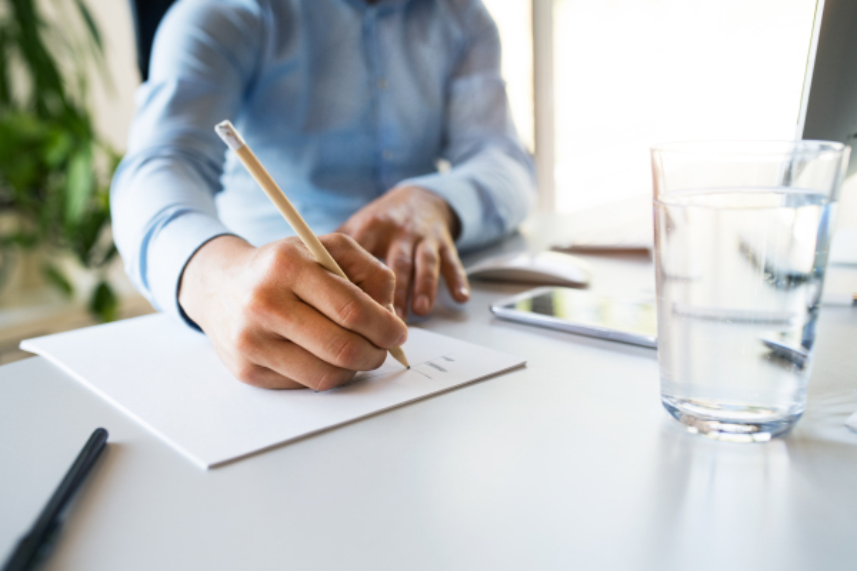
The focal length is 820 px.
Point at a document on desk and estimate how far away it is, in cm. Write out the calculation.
Pixel: (236, 408)
Endpoints: (22, 344), (519, 366)
Size in pixels = sqrt((519 - 22)^2 + (366 - 344)^2) = 497 px
Real size ≈ 26.0 cm
Distance from the camera = focal length * real size / size in pixels = 820 * 26.0 / 497 = 42.9 cm
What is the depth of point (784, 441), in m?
0.354
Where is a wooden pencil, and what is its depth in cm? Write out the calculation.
Pixel: (286, 207)
Endpoints: (220, 124), (409, 367)
Size in pixels = sqrt((409 - 220)^2 + (367 - 124)^2) = 308 px
Real size ≈ 15.1 cm
Distance from the camera = focal length * real size / size in pixels = 820 * 15.1 / 308 = 40.2 cm
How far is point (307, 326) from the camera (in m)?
0.408
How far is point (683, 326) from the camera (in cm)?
35.6
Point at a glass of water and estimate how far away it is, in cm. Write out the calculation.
Pixel: (740, 279)
Endpoints: (726, 438), (752, 142)
Size in pixels = sqrt((752 - 726)^2 + (438 - 142)^2) = 297 px
Real size ≈ 12.5 cm
Distance from the camera = focal length * real size / size in pixels = 820 * 12.5 / 297 = 34.5 cm
